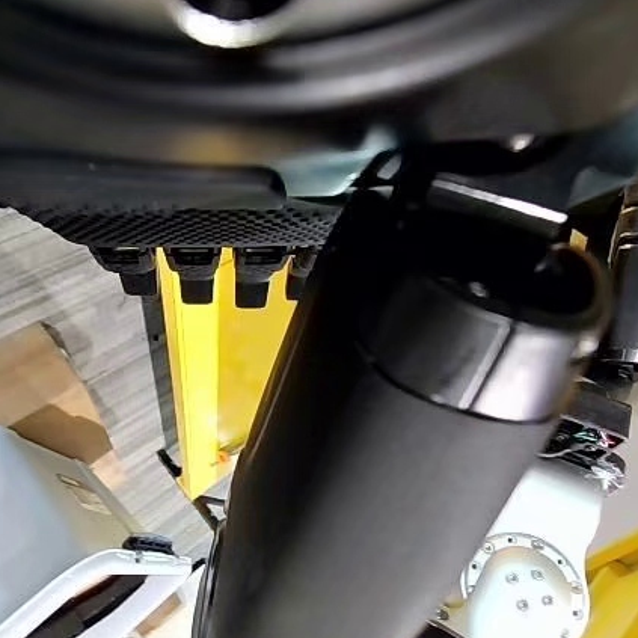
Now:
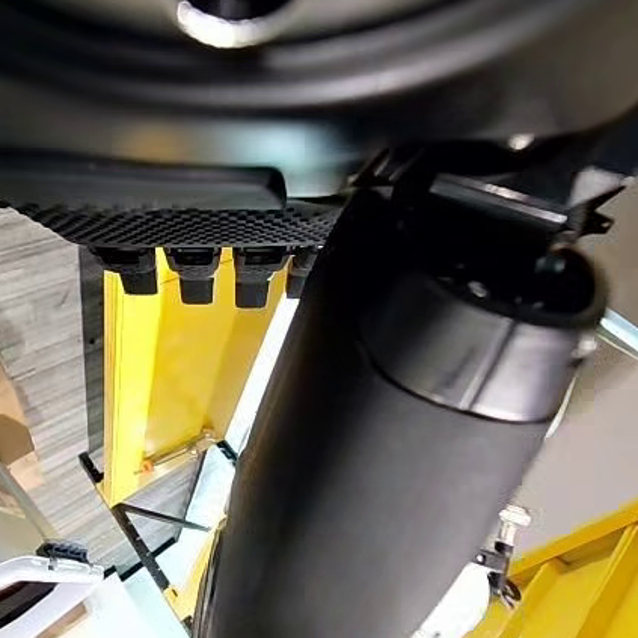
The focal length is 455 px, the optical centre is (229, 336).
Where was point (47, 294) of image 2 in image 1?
[108, 296]
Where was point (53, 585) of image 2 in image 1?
[143, 578]
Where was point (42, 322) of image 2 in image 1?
[107, 323]
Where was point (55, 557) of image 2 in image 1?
[140, 550]
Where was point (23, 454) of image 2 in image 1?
[103, 454]
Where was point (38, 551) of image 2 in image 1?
[124, 544]
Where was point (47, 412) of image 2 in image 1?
[122, 411]
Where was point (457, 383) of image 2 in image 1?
on the gripper
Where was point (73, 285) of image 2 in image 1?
hidden
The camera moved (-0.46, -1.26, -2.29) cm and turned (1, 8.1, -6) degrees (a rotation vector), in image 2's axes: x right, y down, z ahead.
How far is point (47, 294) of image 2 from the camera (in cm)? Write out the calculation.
Match in image 1: (108, 296)
Lens distortion: small
With the camera's turn undone = (108, 296) rotated by (-1, -8.1, 6) degrees = (41, 286)
Shift in y = 286 - 294 = -8 px, too small to triangulate
Depth ≈ 94.6 cm
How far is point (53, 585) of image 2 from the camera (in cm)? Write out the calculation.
Match in image 1: (143, 578)
Lens distortion: small
With the camera's turn undone = (143, 578) rotated by (-1, -8.1, 6) degrees = (46, 584)
Shift in x = 46 - 53 = -7 px, too small to triangulate
Depth ≈ 89.1 cm
